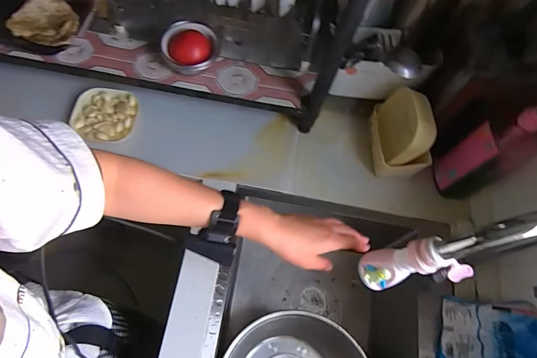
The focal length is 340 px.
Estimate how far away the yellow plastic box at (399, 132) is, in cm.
68.9
